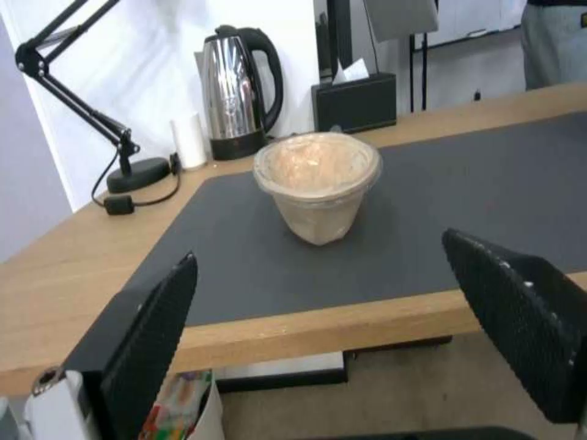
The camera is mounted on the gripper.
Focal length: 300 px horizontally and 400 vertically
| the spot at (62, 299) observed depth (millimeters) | 334 |
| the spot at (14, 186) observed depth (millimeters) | 777 |
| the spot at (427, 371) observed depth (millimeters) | 1213 |
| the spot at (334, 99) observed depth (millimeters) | 722 |
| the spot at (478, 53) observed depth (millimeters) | 2488 |
